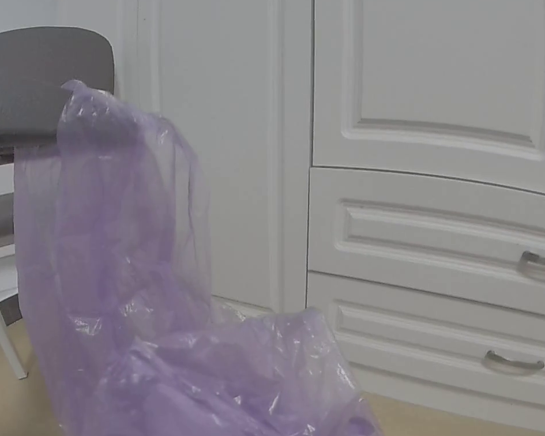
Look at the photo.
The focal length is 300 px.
Query: The spot at pixel [455, 109] — depth?
Result: about 39 cm
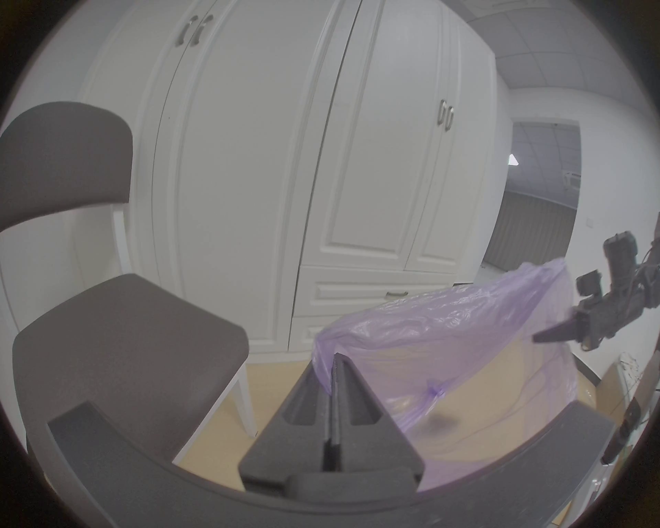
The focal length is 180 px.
Query: The spot at pixel [207, 172] — depth?
Result: about 33 cm
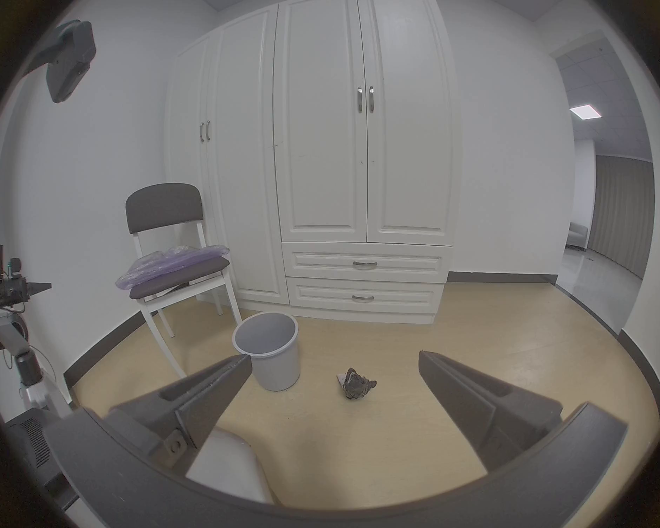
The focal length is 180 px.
Query: The spot at pixel [212, 208] — depth?
Result: about 86 cm
